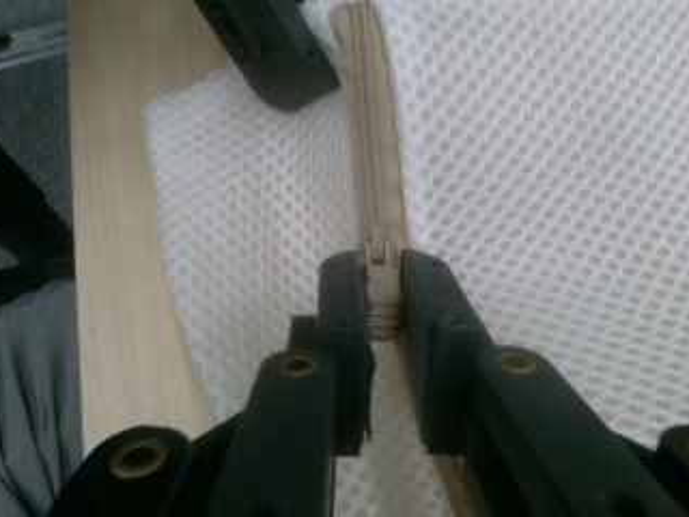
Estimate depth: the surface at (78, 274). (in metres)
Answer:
0.150 meters.
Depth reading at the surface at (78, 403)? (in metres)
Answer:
0.191 meters.
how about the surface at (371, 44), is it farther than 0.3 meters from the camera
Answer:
No.
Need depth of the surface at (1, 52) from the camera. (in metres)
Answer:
1.075 meters.
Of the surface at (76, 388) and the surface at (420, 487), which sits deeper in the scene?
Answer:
The surface at (76, 388).
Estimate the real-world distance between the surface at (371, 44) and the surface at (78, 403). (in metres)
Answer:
0.179 meters.
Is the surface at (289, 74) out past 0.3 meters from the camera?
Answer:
No.
